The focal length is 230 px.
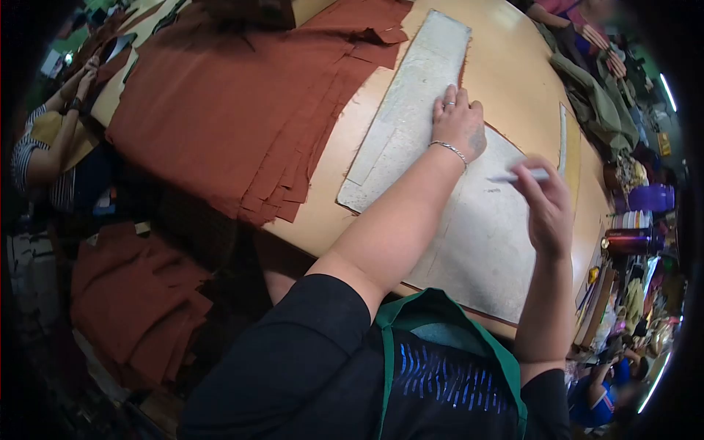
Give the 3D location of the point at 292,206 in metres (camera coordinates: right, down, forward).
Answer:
(-0.073, -0.023, 0.282)

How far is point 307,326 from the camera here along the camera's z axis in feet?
0.511

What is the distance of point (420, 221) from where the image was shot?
0.747ft

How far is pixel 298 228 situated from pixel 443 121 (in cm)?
24.0

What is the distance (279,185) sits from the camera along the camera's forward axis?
27.6 cm

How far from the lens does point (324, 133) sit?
282 millimetres

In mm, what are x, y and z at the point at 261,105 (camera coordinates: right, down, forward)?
(-124, -168, 269)

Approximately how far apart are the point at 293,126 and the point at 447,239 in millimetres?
259

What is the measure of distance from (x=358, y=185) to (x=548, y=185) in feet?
0.729

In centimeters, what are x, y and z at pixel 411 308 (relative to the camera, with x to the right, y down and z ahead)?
(8.0, 10.9, 27.5)

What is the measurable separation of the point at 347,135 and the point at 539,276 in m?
0.300

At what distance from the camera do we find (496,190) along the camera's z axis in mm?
294

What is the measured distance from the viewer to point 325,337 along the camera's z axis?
0.153 meters

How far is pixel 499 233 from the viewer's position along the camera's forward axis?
294 millimetres

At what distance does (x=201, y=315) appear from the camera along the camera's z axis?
391 millimetres

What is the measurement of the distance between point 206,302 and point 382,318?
0.432 m

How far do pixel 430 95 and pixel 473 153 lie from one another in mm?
122

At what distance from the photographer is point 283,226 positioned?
28.5 centimetres
